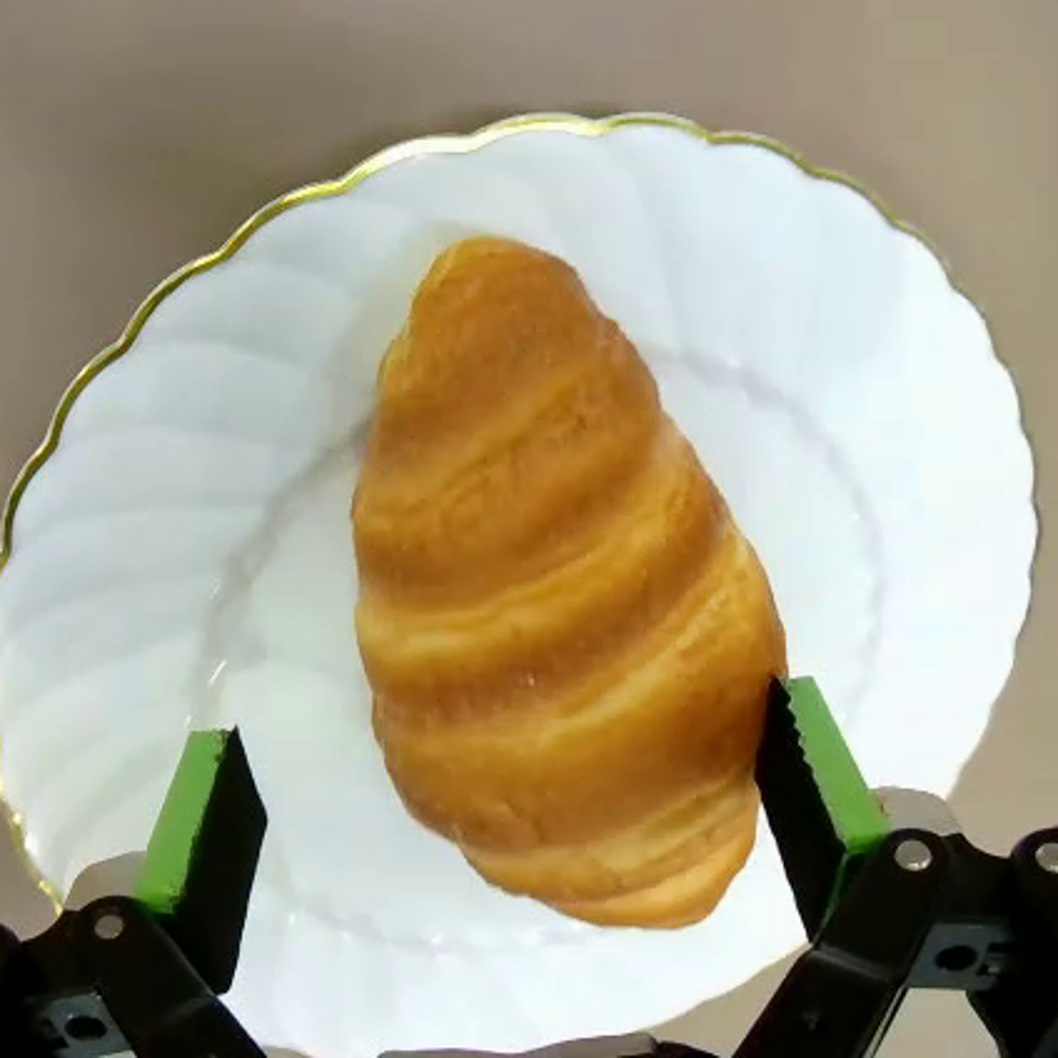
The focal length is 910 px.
<question>Give me the direct distance from the round white scalloped plate seen at x=153, y=507 to the golden-brown bread seen at x=550, y=585. Give it in inches. Just the number.</question>
<answer>2.6</answer>
<question>Planning a pinch grasp: is the golden-brown bread seen at x=550, y=585 narrower than the 3 inches finger gap?</question>
<answer>Yes.</answer>
<question>Estimate the distance from the camera to the round white scalloped plate seen at x=153, y=507. Give it in inches. Just the number.</question>
<answer>5.7</answer>
